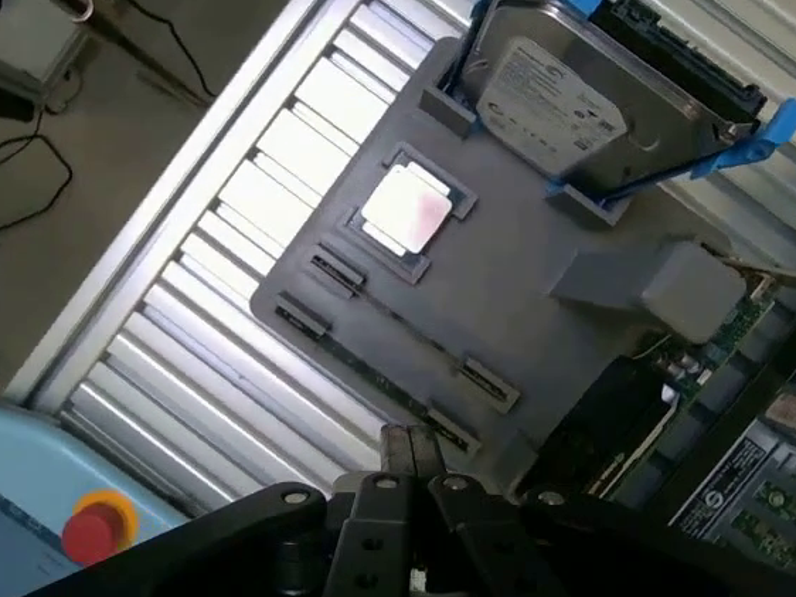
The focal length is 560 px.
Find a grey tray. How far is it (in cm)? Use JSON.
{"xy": [523, 301], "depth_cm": 33.5}
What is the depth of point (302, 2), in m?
0.341
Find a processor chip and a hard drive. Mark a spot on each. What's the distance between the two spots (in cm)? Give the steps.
Processor chip: at (405, 209), depth ≈ 32.3 cm
Hard drive: at (558, 97), depth ≈ 23.6 cm
Offset in the image plane ≈ 7.0 cm
Depth offset = 32.3 − 23.6 = 8.7 cm
Total distance = √(offset in the image plane² + depth offset²) = √(7.0² + 8.7²) = 11.2 cm
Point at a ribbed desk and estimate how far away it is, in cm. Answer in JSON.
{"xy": [266, 194], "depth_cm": 34.7}
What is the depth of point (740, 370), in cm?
33.6
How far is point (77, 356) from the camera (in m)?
0.352
